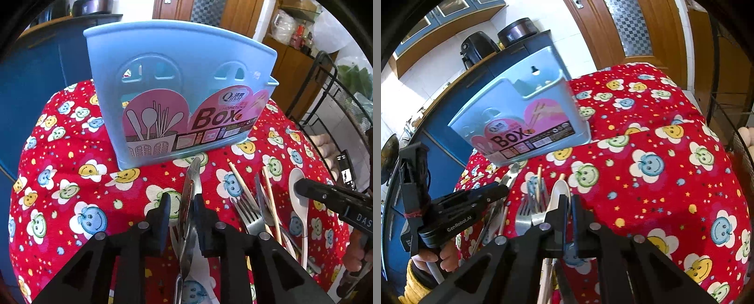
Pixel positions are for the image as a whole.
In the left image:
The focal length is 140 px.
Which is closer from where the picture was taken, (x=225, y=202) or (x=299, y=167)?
(x=225, y=202)

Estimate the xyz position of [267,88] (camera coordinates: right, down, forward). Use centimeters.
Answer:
(8.8, -7.6, 12.0)

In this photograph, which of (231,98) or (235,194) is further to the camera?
(235,194)

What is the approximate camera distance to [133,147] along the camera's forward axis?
11.9 centimetres

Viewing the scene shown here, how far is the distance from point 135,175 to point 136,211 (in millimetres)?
36

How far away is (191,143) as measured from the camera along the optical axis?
0.143 meters

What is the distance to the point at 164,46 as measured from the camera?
0.198 ft

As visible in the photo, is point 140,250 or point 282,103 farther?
point 282,103

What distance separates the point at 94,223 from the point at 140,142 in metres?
0.083

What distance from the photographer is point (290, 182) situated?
123 mm

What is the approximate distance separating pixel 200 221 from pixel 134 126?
80mm

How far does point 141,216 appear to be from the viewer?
11.4 centimetres

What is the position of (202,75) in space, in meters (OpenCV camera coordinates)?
(0.013, -0.056, 0.083)

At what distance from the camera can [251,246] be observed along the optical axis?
0.200ft

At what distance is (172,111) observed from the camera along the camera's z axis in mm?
100

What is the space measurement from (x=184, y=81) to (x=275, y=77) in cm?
104.0

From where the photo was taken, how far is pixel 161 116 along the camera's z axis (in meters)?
0.100
